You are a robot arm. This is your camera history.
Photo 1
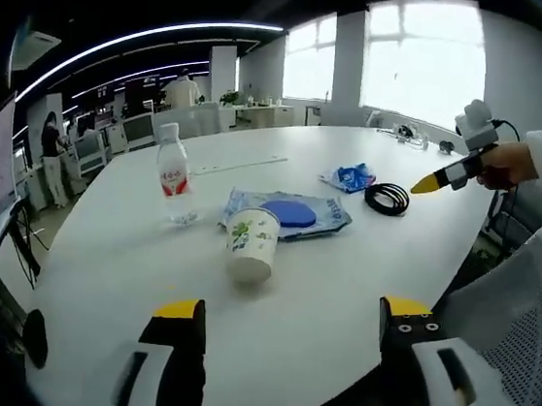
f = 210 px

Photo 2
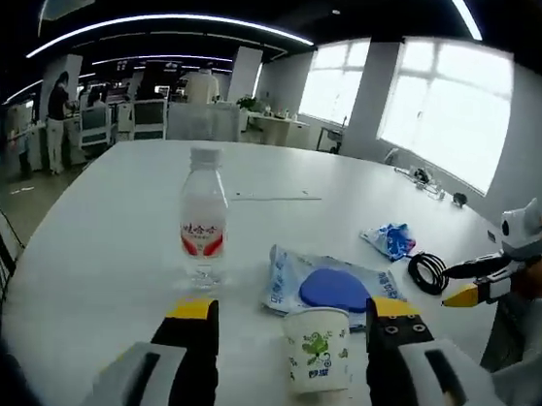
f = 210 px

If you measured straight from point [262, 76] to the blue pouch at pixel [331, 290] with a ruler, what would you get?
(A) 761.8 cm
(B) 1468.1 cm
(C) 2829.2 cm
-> A
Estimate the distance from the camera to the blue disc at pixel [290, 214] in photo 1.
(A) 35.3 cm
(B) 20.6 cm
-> A
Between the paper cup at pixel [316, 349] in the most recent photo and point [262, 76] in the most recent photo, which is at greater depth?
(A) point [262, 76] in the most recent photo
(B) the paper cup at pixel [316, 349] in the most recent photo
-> A
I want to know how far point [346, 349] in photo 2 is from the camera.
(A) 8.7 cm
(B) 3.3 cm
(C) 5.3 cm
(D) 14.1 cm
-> D
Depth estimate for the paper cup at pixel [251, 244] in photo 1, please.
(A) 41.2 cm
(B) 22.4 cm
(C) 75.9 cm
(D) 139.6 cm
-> B
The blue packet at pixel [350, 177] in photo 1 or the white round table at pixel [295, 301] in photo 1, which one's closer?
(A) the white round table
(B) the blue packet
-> A
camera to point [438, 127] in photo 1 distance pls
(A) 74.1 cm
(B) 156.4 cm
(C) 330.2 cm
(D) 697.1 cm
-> B
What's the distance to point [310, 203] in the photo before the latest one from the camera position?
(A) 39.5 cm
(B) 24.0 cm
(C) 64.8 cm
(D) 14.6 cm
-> A
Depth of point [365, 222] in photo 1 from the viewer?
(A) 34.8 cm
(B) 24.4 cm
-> A
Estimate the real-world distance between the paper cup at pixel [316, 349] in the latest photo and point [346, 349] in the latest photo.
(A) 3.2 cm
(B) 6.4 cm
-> A
